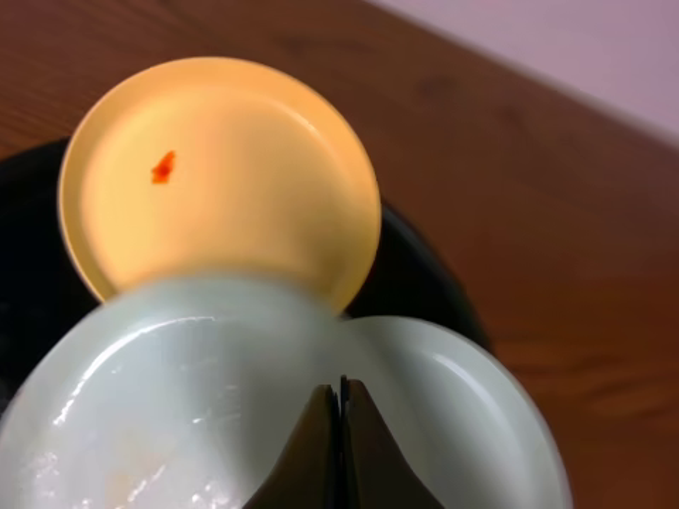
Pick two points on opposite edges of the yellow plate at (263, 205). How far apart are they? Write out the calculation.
True size: about 18.3 cm
Edges: (61, 173), (376, 188)
Size in the image = sqrt((376 - 61)^2 + (188 - 173)^2) = 315 px
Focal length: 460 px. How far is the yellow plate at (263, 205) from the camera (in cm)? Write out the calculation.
Distance = focal length * true size / size in the image = 460 * 18.3 / 315 = 26.7 cm
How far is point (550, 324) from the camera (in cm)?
35.9
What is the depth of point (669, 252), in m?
0.450
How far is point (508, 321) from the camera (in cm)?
34.5
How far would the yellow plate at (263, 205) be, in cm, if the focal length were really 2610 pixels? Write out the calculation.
Distance = focal length * true size / size in the image = 2610 * 18.3 / 315 = 151.6 cm
